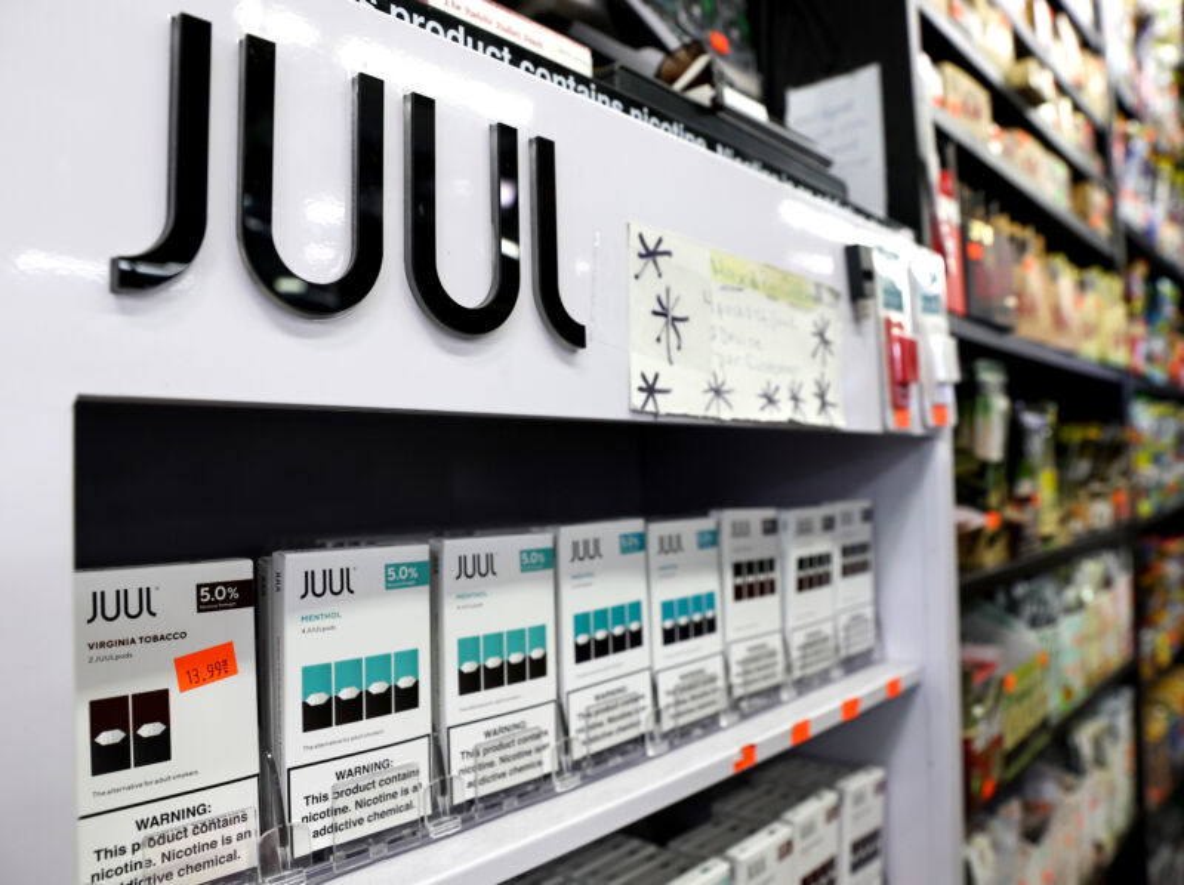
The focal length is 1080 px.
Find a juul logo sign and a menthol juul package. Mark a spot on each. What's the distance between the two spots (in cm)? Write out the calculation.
Juul logo sign: at (364, 197), depth ≈ 36.7 cm
Menthol juul package: at (350, 685), depth ≈ 39.8 cm
Difference across the image ≈ 17.3 cm
Depth difference = 39.8 − 36.7 = 3.1 cm
Distance = √(difference across the image² + depth difference²) = √(17.3² + 3.1²) = 17.6 cm
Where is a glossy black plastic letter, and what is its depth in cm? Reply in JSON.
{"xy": [262, 191], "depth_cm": 33.9}
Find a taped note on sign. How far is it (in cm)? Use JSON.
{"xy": [728, 336], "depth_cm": 52.6}
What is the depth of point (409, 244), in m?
0.38
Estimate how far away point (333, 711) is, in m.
0.39
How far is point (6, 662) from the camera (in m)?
0.29
